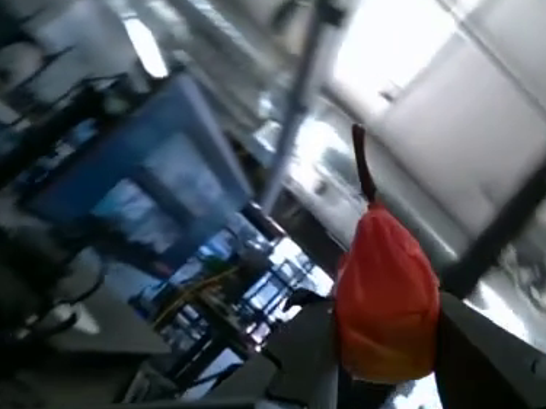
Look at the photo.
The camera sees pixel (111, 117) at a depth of 1.00 m.
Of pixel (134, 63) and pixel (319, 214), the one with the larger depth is pixel (134, 63).
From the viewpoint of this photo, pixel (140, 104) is 0.98 m away.
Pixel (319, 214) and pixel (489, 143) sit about 1.96 m from each other.
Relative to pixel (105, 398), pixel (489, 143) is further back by 1.74 m.
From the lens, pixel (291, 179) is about 4.44 m away.
